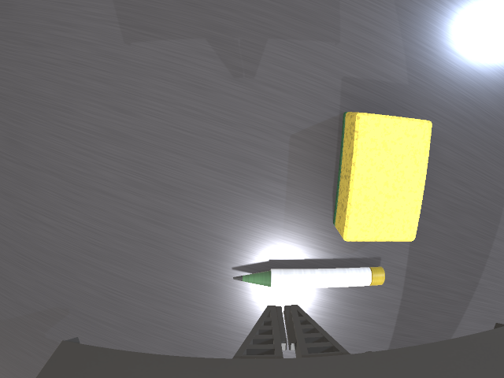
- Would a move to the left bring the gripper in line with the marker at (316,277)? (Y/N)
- N
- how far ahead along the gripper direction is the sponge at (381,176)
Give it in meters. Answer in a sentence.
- Measured along the approach axis, the fingertips are short of the sponge at (381,176) by 0.095 m.
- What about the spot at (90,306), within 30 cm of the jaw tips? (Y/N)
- Y
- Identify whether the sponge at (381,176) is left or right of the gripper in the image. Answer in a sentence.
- To reach the sponge at (381,176), the hand has to go right.
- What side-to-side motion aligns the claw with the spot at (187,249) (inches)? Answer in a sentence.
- I need to move sideways to line up with the spot at (187,249), and the move is 2.6 in to the left.
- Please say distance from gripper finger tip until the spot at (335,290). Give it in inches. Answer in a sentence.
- The Euclidean distance from the gripper fingertips to the spot at (335,290) is 6.4 in.
